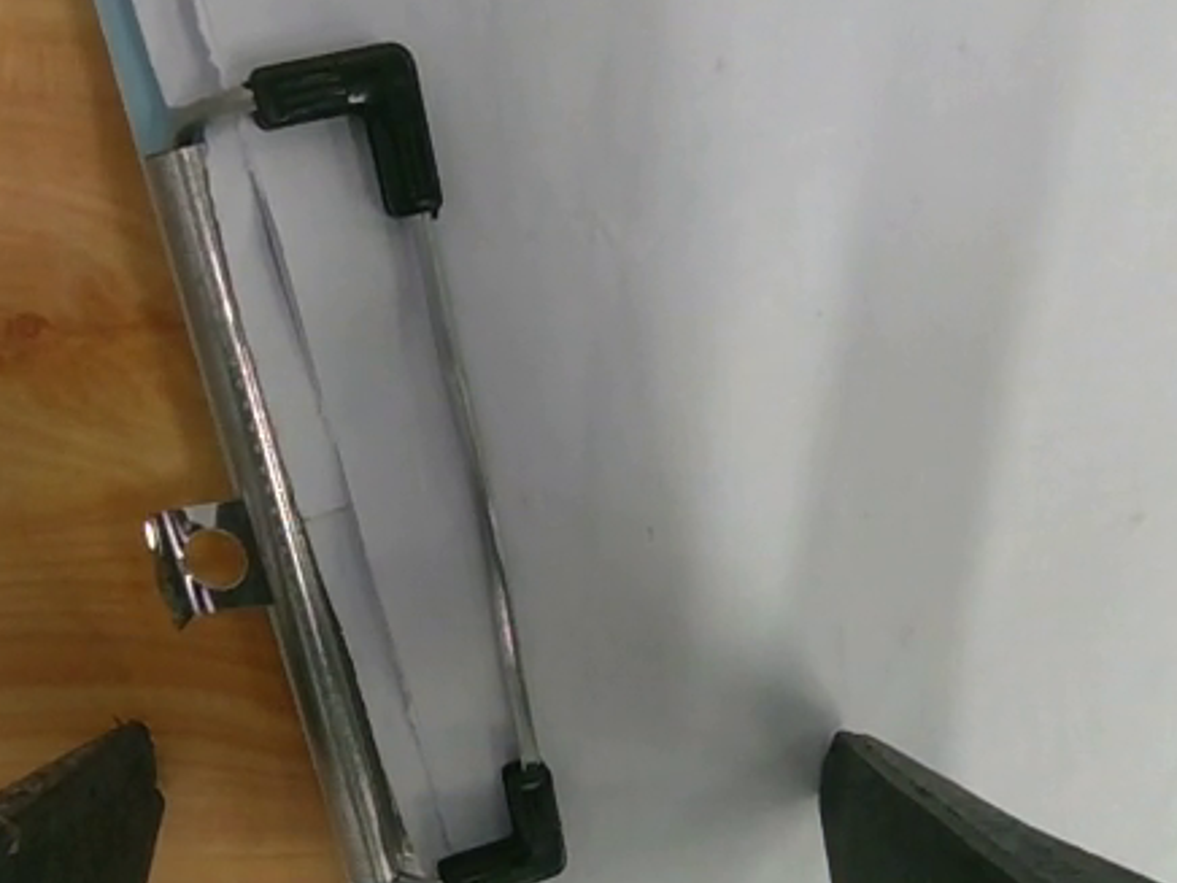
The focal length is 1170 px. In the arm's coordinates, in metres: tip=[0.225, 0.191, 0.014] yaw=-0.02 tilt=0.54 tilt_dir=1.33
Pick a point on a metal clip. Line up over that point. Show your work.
Metal clip: at (193, 598)
Where the gripper would land: (485, 744)
Error right in the image: about -0.036 m
Error up in the image: about 0.018 m
Image right, in the arm's axes = (cos(yaw), sin(yaw)) = (cos(-0.02), sin(-0.02)) = (1.000, -0.020)
Image up, in the arm's axes = (-sin(yaw), cos(yaw)) = (0.020, 1.000)
Move = error right * image right + error up * image up = -0.036 * (1.000, -0.020) + 0.018 * (0.020, 1.000) = (-0.036, 0.019) m
Target = tip + move = (0.225, 0.191) + (-0.036, 0.019) = (0.189, 0.210) m
Distance to move = sqrt((-0.036)^2 + 0.019^2) = 0.041 m
Already lined up (within 0.02 m)? 0.041 >= 0.02, so no
